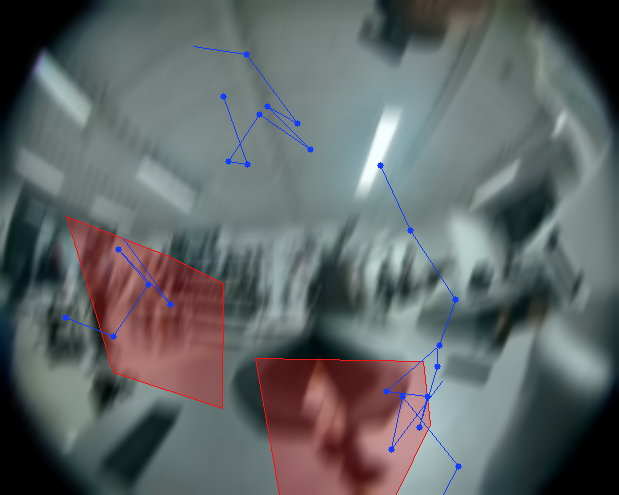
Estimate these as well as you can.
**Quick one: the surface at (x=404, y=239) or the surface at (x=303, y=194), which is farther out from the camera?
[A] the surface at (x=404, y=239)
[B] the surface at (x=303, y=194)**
[A]

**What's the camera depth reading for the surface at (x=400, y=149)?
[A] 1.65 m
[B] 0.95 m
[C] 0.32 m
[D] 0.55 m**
[A]

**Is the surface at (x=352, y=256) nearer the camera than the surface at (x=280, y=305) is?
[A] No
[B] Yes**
[A]

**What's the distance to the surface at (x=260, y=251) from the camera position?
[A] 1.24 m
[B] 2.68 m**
[B]

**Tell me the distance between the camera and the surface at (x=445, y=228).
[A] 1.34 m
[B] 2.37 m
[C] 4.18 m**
[B]

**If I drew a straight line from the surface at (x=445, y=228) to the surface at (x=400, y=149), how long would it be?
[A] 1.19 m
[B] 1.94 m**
[B]

